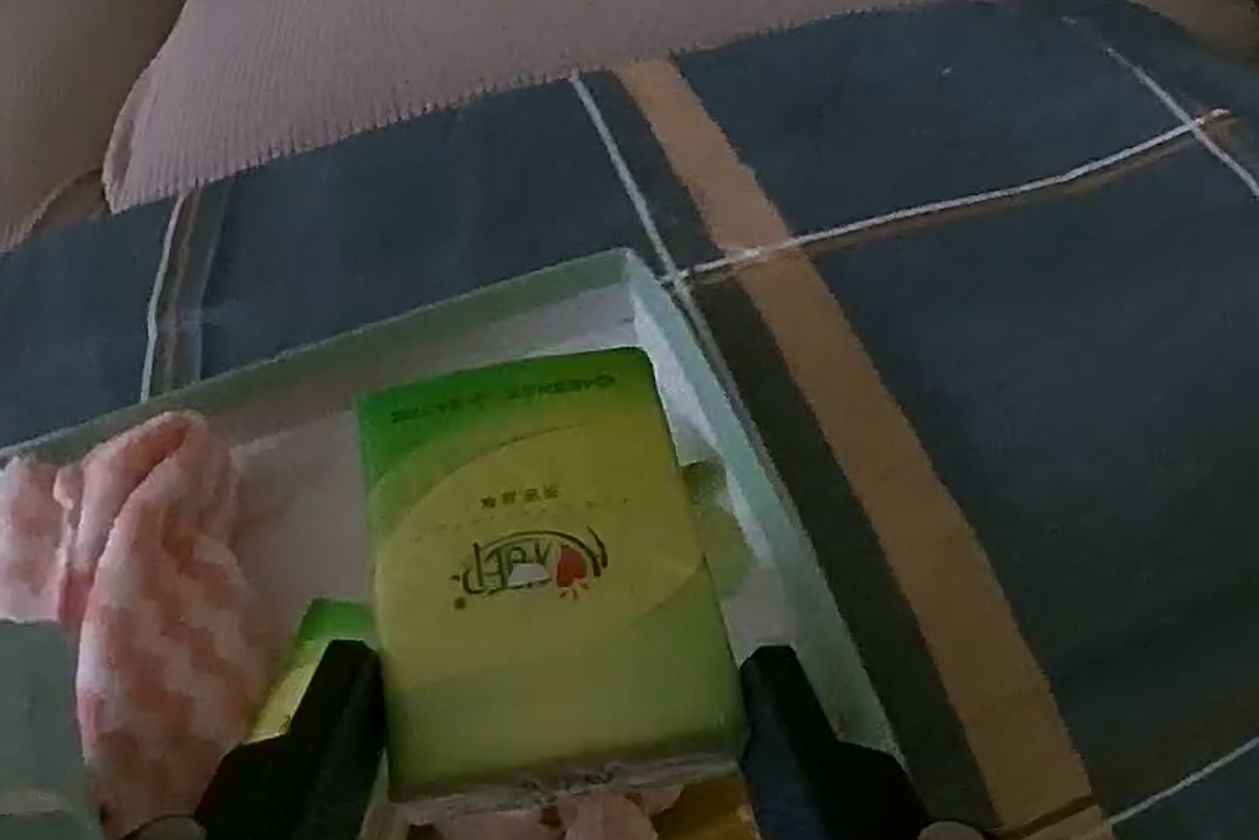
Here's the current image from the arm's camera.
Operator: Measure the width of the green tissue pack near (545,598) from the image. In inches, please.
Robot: It's about 1.6 inches across.
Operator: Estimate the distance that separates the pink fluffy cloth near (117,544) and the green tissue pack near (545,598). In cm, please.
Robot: ~15.3 centimetres
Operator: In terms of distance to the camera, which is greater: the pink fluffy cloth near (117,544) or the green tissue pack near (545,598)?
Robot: I think the pink fluffy cloth.
